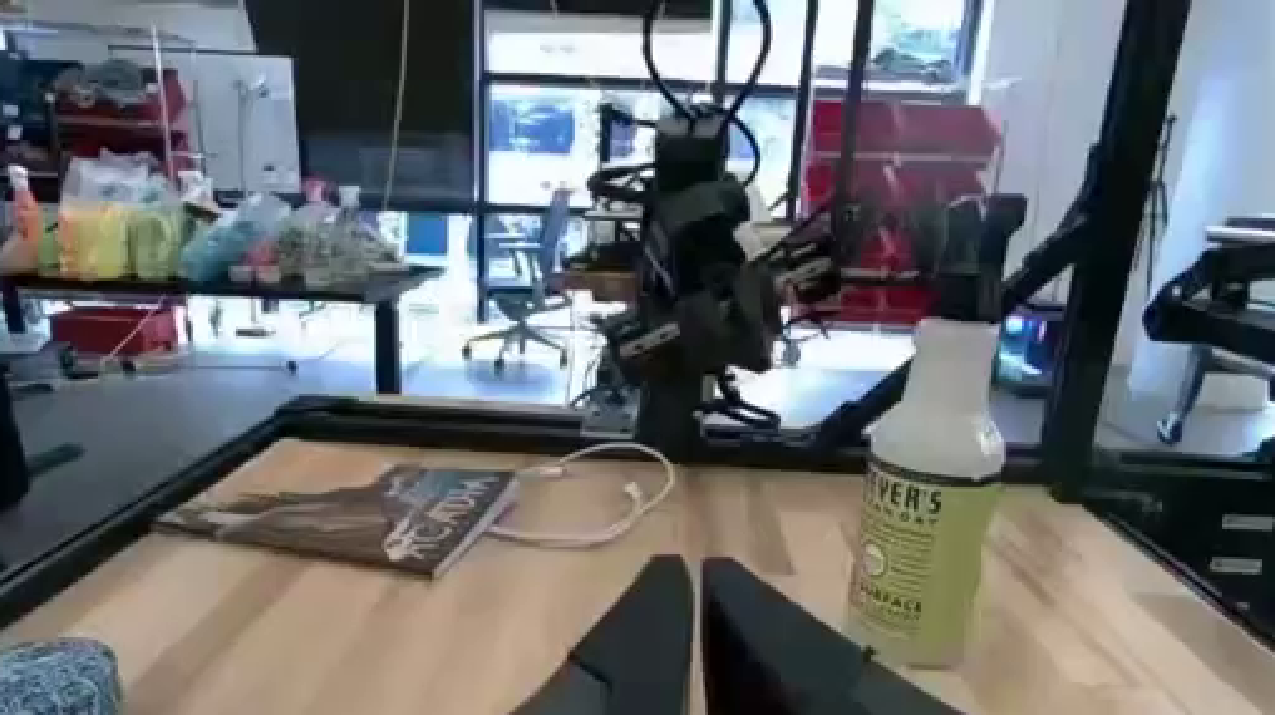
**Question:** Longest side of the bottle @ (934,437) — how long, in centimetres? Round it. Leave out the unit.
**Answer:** 18

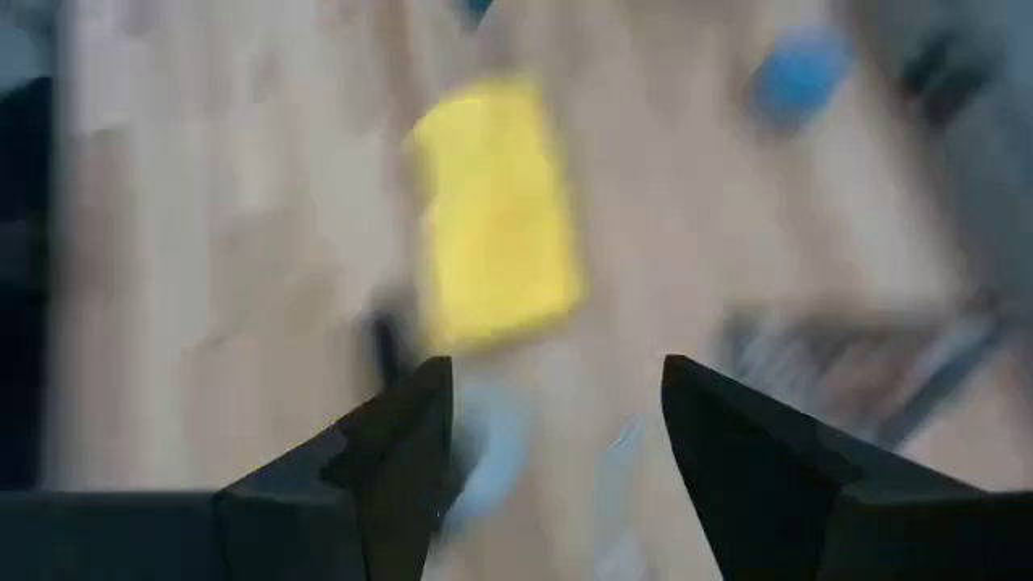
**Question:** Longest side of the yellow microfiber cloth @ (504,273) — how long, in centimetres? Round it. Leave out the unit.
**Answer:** 21

